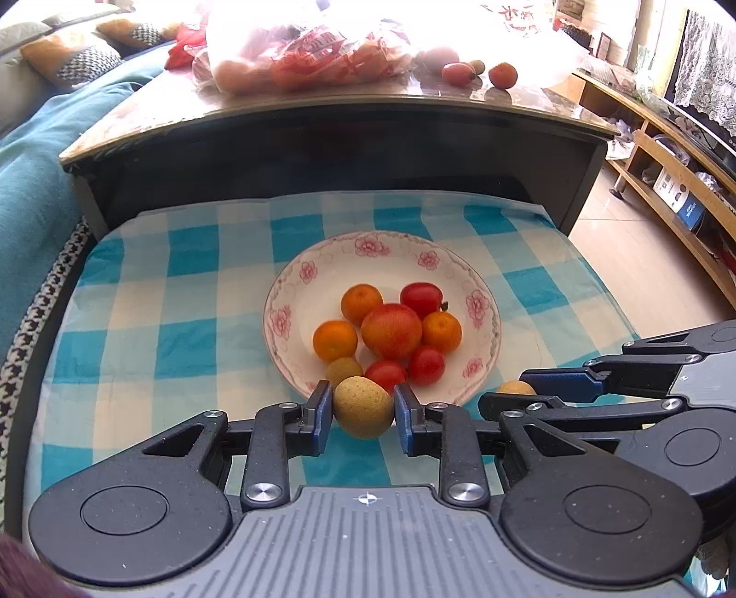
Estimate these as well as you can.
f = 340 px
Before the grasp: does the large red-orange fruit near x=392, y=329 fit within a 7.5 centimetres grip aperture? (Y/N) Y
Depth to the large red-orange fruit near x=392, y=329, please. Around 24.0 centimetres
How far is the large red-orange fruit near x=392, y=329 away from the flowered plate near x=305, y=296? Around 8.8 centimetres
